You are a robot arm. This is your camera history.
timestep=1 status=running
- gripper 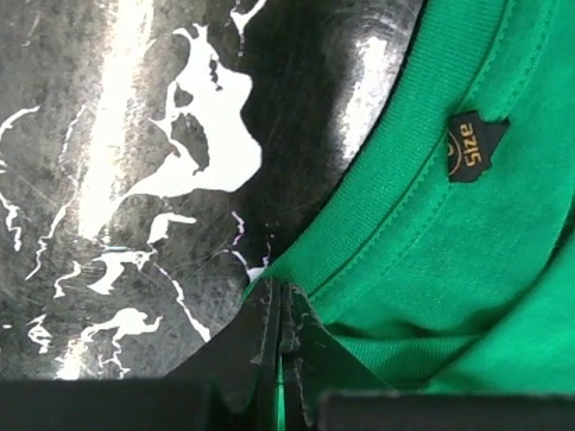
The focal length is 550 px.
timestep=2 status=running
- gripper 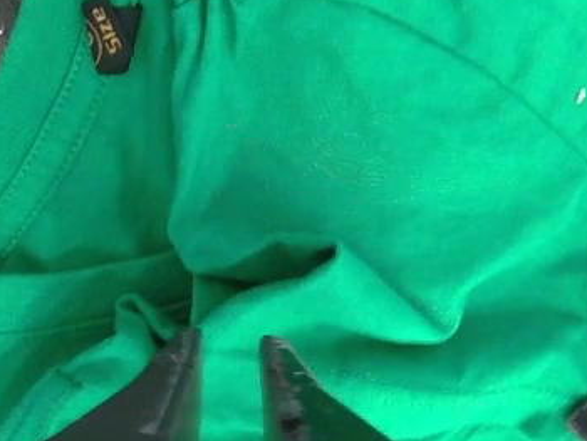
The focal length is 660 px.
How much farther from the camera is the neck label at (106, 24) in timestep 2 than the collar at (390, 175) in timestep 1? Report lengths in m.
0.022 m
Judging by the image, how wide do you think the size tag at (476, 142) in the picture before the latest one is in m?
0.011 m
